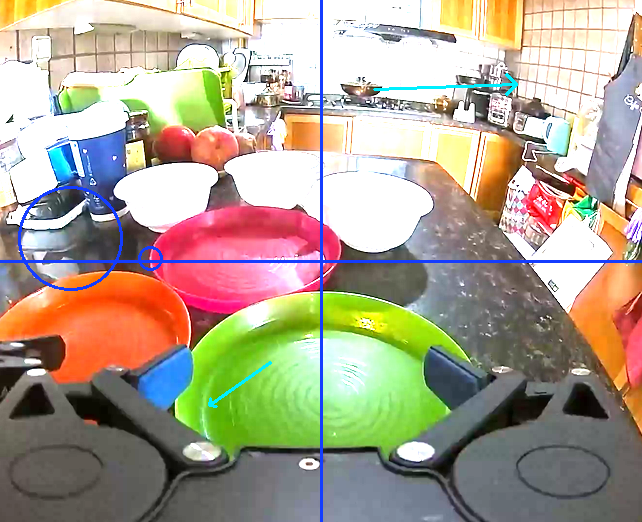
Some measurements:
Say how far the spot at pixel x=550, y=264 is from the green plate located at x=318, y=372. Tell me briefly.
Close to 5.3 feet.
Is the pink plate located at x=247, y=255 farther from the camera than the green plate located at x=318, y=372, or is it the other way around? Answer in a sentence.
The pink plate is the more distant one.
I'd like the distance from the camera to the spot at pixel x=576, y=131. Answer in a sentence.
It's roughly 5.4 feet from the lens.
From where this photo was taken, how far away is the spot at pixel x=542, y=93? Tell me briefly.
Maybe 7.3 feet.
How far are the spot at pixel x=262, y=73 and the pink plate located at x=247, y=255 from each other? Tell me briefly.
Close to 9.4 feet.
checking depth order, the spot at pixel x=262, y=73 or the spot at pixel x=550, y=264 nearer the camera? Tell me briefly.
Closer: the spot at pixel x=550, y=264
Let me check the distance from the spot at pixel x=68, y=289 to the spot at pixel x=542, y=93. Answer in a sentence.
It's about 10.0 feet.
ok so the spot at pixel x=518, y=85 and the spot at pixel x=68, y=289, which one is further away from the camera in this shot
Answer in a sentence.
The spot at pixel x=518, y=85 is farther.
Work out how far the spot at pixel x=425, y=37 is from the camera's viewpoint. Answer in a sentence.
That's 7.8 feet.
